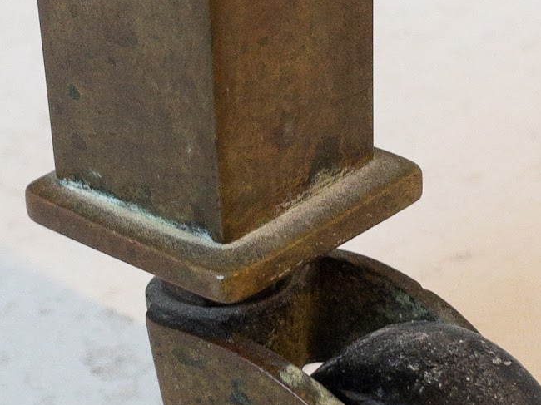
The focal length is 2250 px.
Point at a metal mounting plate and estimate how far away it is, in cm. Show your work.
Position in the image: (244, 252)
Opposite edges: (39, 224), (419, 195)
Span in the image = √((419 - 39)² + (224 - 195)²) = 381 px
Real span ≈ 4.6 cm
Depth = focal length · real span / span in the image = 2250 · 4.6 / 381 = 27.2 cm
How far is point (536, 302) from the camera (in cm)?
34.9
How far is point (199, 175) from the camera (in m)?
0.27
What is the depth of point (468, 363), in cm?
27.3
